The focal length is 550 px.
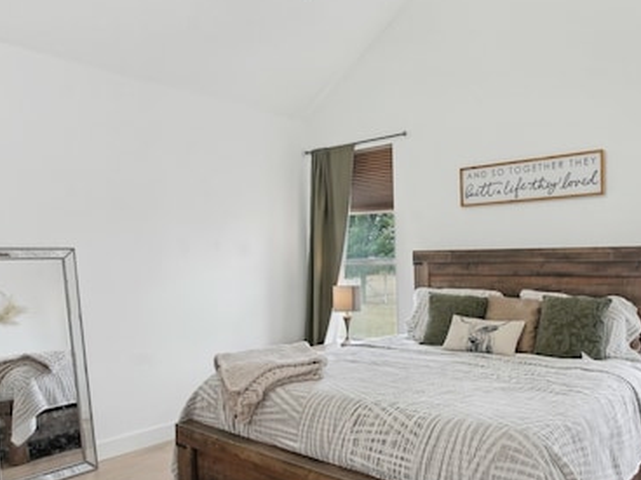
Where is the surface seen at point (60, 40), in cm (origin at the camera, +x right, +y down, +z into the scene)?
(-158, -124, 371)

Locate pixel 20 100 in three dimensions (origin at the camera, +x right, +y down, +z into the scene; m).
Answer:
(-1.79, -0.86, 3.69)

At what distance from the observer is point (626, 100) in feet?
10.6

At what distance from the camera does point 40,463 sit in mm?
3633

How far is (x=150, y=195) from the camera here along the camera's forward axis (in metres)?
4.26

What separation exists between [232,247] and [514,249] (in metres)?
2.33

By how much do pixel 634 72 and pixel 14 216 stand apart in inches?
155

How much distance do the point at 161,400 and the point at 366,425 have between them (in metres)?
2.58

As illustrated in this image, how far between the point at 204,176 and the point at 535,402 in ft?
10.7

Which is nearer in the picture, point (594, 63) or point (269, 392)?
point (269, 392)

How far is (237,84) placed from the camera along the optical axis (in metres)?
4.61

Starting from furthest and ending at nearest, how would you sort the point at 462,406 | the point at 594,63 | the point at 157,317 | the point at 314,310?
the point at 314,310 → the point at 157,317 → the point at 594,63 → the point at 462,406

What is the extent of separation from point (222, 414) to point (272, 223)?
2.51 meters

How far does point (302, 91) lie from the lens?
4981 millimetres

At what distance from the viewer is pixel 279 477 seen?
2.38 m

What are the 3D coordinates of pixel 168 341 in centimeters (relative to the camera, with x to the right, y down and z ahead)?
(-110, 76, 435)

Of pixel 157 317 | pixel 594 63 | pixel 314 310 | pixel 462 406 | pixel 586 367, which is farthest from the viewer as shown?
pixel 314 310

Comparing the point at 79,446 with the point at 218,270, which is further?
the point at 218,270

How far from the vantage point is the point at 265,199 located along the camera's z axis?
197 inches

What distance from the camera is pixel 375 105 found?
15.6ft

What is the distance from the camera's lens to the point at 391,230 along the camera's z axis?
4758 millimetres

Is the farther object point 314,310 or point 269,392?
point 314,310

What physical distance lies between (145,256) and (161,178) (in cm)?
59
